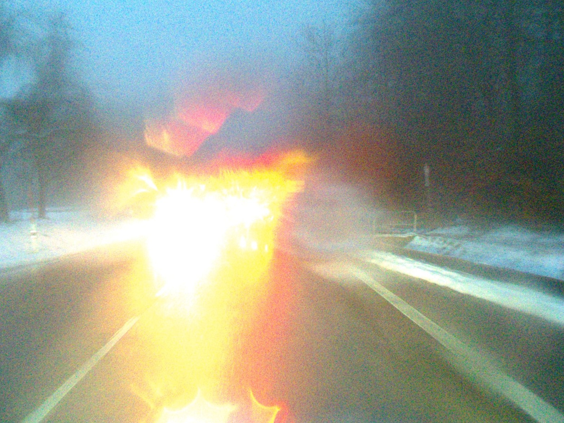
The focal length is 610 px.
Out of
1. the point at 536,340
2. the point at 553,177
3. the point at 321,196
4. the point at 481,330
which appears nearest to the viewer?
the point at 536,340

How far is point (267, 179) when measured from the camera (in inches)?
2870

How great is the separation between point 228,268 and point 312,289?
397 cm

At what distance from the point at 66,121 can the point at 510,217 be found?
19660 mm

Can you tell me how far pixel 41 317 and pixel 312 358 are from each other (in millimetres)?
4144

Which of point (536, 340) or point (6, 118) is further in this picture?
point (6, 118)

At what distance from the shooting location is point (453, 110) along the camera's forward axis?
73.7 feet

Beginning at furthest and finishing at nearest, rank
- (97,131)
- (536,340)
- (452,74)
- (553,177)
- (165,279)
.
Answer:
(97,131) > (452,74) > (553,177) > (165,279) > (536,340)

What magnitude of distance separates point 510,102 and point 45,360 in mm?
23950

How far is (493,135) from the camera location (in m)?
22.2

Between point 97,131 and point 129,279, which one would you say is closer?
point 129,279

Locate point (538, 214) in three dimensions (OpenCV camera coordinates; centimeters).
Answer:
(816, 8, 1982)

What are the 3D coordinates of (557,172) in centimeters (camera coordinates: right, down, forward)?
(865, -116, 1954)

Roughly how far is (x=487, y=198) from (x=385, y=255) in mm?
8182

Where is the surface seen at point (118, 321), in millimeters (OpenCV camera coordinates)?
(-2168, 1385, 8076)

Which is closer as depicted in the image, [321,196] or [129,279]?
[129,279]

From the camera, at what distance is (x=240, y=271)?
46.7ft

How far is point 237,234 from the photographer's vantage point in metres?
32.9

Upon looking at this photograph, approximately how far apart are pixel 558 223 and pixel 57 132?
21.0m

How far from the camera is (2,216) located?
2565 centimetres

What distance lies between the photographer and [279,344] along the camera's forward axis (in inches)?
271

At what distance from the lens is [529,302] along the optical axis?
9367mm

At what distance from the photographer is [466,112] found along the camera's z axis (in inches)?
1047
